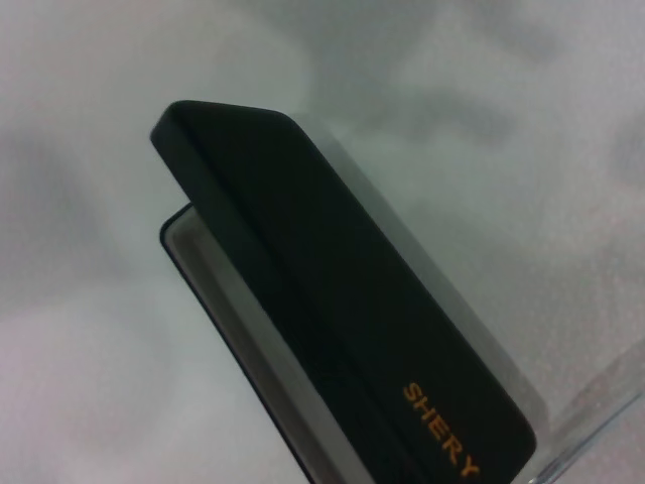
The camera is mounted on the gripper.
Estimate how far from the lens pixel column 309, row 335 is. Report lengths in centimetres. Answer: 18.2
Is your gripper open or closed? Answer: I can't tell, because the gripper can't be clearly seen in this photo.
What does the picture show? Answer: A dark case with orange lettering on its lid sits partly open on a mottled grey and white surface.
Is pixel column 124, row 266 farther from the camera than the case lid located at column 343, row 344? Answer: Yes
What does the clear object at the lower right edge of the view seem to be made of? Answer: Clear plastic or glass
